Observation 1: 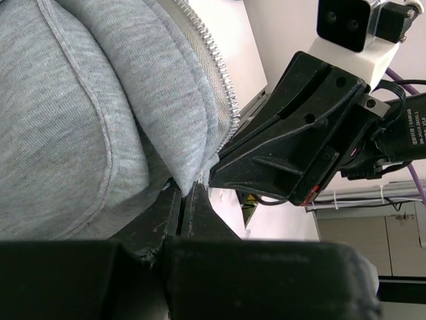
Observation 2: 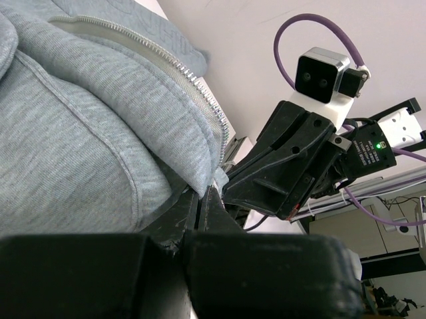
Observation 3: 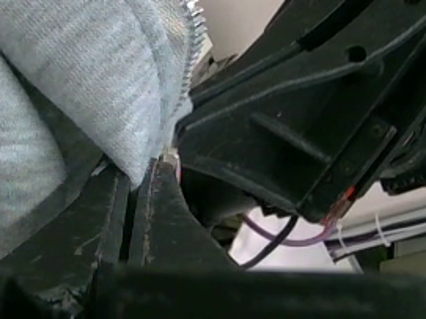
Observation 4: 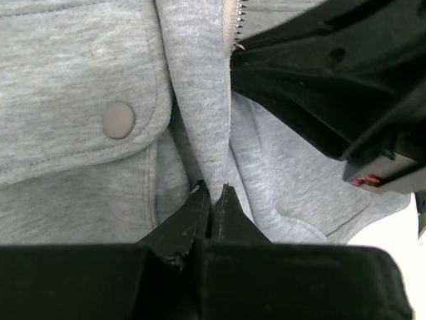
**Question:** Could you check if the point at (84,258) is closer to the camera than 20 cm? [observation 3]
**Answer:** yes

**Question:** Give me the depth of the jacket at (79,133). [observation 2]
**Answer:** 12.2 cm

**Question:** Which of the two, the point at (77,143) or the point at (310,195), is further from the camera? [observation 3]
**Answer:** the point at (310,195)

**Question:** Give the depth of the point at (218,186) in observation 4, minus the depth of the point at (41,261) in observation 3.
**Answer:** 5.3 cm

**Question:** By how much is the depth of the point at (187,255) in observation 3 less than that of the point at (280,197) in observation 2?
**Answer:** 16.0 cm

